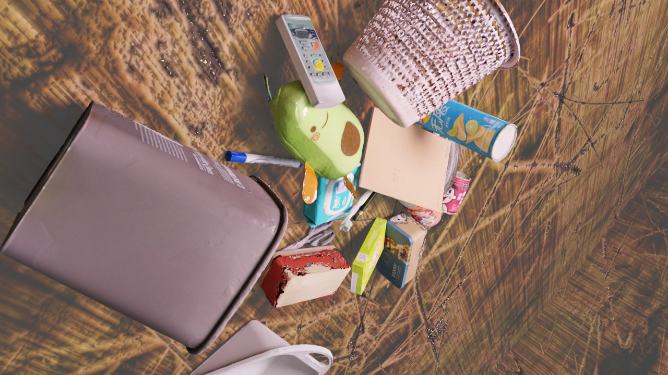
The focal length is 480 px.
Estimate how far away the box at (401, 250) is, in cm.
109.8
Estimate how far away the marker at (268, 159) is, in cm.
74.6
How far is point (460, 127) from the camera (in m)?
0.832
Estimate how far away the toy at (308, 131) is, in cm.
72.7
